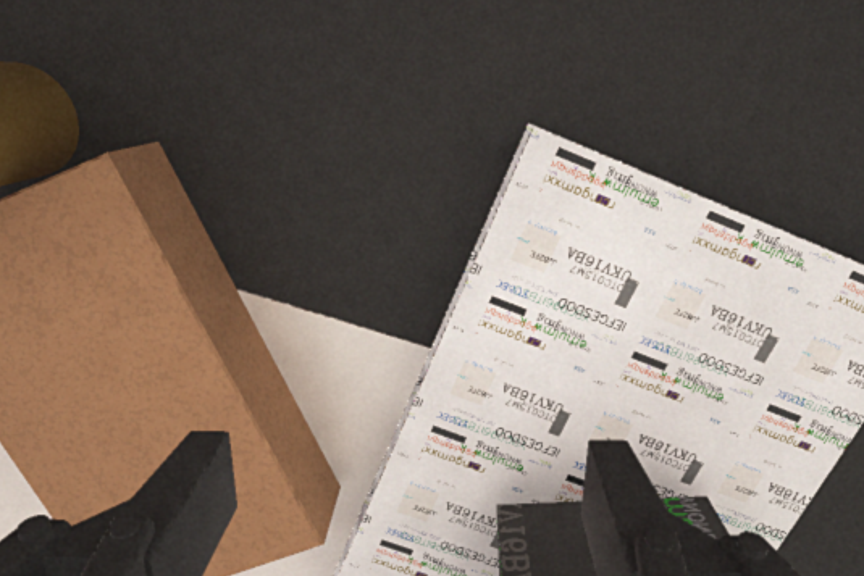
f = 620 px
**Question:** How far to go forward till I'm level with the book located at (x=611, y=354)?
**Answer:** 2.9 in

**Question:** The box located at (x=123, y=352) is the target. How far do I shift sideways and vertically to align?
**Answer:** 3.6 in left, 0.0 in up

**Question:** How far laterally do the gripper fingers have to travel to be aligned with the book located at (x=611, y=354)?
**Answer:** 2.4 in right

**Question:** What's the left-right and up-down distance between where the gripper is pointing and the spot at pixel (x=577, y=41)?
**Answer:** 1.9 in right, 3.6 in up

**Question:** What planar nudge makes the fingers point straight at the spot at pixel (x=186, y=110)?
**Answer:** 3.1 in left, 2.7 in up

